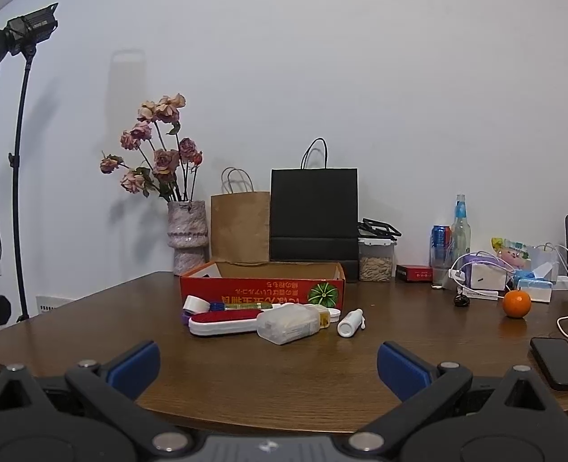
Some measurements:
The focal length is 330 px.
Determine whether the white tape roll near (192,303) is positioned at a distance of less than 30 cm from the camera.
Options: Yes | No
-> No
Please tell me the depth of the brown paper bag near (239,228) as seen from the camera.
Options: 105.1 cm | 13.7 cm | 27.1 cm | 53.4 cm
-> 105.1 cm
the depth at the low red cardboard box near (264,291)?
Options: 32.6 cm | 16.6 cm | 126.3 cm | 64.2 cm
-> 64.2 cm
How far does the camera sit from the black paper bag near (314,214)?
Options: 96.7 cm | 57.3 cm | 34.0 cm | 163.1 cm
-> 96.7 cm
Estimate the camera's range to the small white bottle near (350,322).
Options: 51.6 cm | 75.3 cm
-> 51.6 cm
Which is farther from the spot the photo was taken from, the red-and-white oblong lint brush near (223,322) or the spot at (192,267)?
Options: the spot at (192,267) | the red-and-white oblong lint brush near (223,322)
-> the spot at (192,267)
